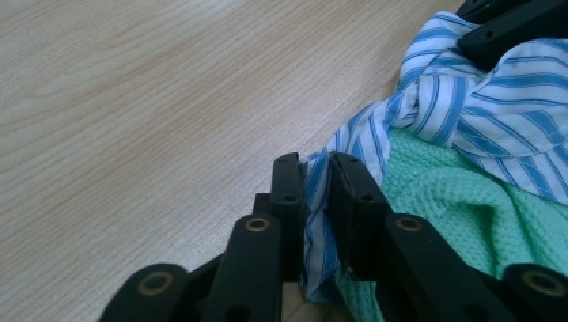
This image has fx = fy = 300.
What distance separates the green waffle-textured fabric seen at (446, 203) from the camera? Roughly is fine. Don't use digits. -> nine centimetres
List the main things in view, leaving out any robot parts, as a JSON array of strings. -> ["blue-and-white striped fabric", "green textured fabric", "light wood-grain surface"]
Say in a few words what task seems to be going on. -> Handling fabric with two grippers
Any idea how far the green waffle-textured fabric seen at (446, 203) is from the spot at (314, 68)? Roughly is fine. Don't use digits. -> eight centimetres
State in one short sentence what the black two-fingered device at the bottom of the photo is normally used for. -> It is used for gripping and moving objects.
